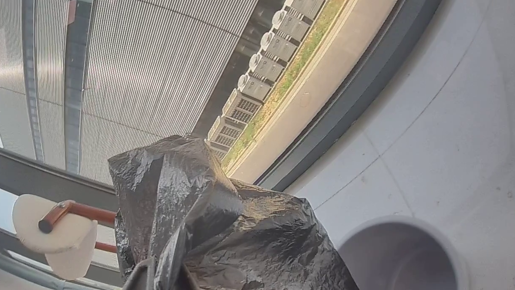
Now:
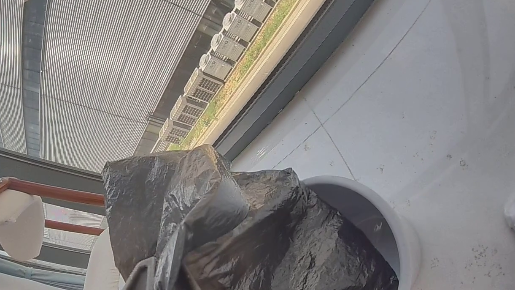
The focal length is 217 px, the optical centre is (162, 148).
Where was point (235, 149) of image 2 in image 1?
[288, 179]
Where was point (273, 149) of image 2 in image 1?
[328, 180]
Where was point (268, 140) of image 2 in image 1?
[322, 170]
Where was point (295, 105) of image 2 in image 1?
[350, 135]
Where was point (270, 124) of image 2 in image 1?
[325, 154]
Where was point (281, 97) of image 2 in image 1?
[338, 126]
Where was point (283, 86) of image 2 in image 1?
[340, 115]
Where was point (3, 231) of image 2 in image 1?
[47, 250]
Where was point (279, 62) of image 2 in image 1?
[334, 90]
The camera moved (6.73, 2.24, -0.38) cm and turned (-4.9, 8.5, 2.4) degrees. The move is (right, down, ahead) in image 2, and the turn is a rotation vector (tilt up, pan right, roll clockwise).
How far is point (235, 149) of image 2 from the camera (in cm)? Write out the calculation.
Same point in image 1: (288, 179)
Lens distortion: too large to triangulate
Depth by eye ≈ 75.3 cm
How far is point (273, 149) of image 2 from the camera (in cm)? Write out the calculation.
Same point in image 1: (328, 180)
Lens distortion: too large to triangulate
Depth by eye ≈ 63.0 cm
